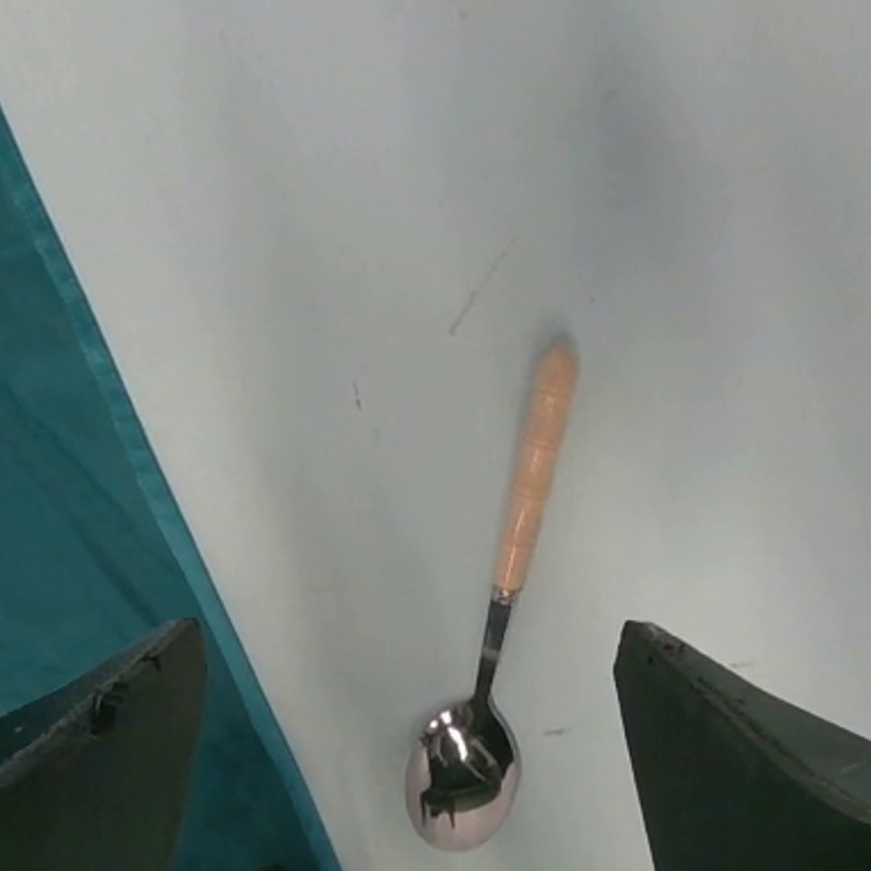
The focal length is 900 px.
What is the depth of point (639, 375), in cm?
25.3
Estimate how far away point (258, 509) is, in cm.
30.6
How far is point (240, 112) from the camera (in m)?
0.269
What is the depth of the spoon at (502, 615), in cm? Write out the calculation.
Actual span ≈ 16.7 cm
Endpoints: (444, 849), (571, 343)
Span in pixels = √((571 - 444)² + (849 - 343)²) = 522 px
Depth = focal length × actual span / span in pixels = 900 × 16.7 / 522 = 28.8 cm
